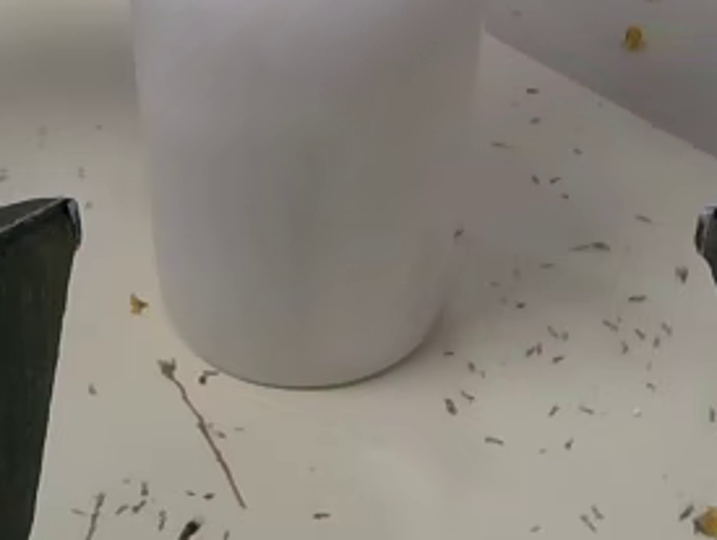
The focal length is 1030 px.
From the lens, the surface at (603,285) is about 28.5 centimetres away.
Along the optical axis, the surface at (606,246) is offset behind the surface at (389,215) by 7.6 centimetres.
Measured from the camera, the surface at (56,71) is 34.7 centimetres away.
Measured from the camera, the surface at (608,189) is 31.6 centimetres away.
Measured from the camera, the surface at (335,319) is 23.7 centimetres away.
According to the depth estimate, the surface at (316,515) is 22.8 centimetres from the camera.
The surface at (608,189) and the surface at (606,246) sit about 2.6 centimetres from each other.
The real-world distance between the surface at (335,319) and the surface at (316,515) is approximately 4.2 centimetres.
